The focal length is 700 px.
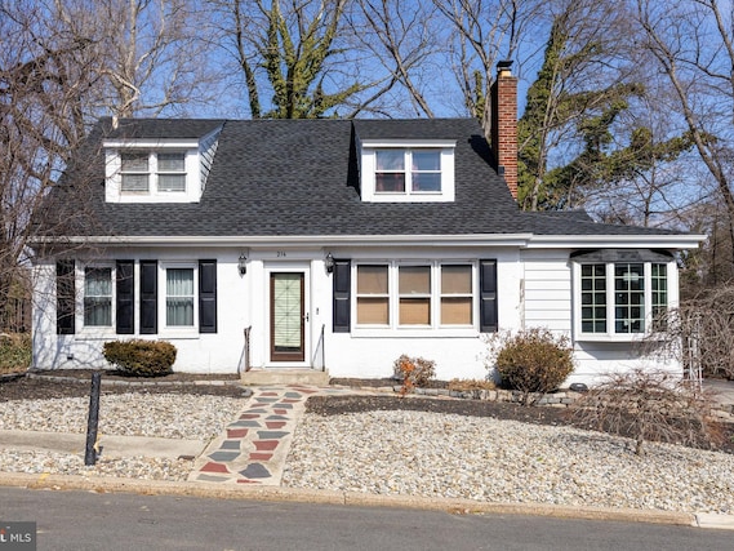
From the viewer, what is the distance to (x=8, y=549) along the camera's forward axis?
5.42 m

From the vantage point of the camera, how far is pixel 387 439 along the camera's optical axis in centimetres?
915

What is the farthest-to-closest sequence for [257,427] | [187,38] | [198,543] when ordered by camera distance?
[187,38] → [257,427] → [198,543]

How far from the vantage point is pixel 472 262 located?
49.1 ft

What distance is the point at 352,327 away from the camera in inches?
581

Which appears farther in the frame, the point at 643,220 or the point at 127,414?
the point at 643,220

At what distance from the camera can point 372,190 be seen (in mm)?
16174

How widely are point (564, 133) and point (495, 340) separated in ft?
55.0

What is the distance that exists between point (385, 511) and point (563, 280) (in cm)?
959

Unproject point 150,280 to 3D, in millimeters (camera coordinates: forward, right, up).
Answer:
(14533, -4521, -108)

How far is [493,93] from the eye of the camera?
18.3m

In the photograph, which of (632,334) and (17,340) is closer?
(632,334)

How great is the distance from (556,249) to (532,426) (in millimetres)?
5586

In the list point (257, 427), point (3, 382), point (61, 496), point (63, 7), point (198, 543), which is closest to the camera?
point (198, 543)

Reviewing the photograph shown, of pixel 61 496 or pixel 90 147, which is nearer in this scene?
pixel 61 496

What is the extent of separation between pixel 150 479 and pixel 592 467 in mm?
4996

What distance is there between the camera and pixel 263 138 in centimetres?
1875

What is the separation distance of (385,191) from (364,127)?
1.92 m

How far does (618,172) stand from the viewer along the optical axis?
2831 cm

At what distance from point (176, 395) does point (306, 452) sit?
4.21 metres

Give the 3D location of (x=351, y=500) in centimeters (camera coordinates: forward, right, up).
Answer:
(703, -16, -226)

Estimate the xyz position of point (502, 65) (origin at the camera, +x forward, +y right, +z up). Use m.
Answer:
(17.86, 3.45, 5.36)

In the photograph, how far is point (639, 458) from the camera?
8660mm
